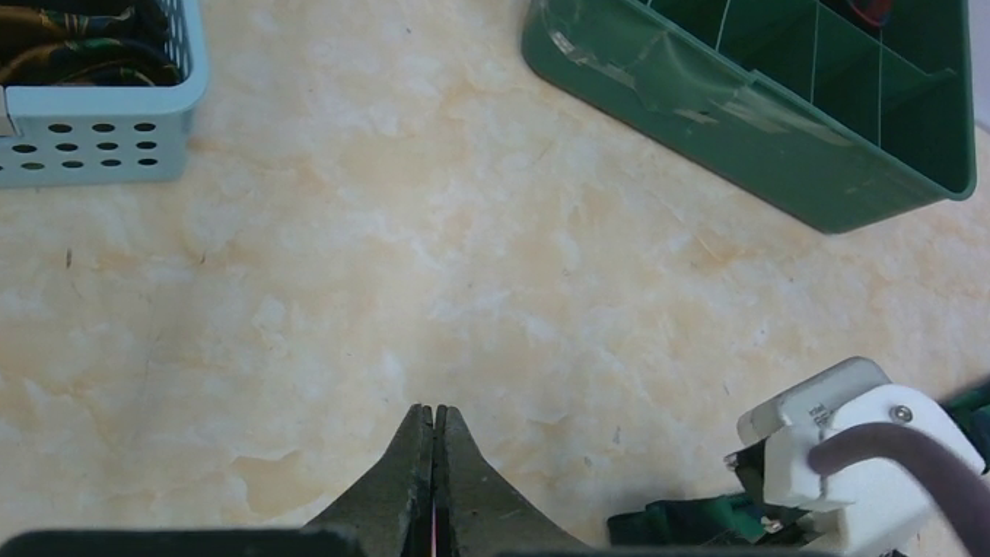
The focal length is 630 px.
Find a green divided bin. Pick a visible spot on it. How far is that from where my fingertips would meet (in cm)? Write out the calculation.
Where the fingertips would meet: at (434, 423), depth ≈ 14.9 cm
Green divided bin: at (726, 64), depth ≈ 34.0 cm
Ahead = object depth - fingertip depth = 34.0 - 14.9 = 19.1 cm
Right of the fingertips ≈ 15.9 cm
Down from the fingertips ≈ -17.0 cm
Distance = √(ahead² + right² + down²) = √(19.1² + 15.9² + (-17.0)²) = 30.1 cm
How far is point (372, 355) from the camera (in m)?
0.314
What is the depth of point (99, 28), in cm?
24.0
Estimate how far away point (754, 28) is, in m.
0.434
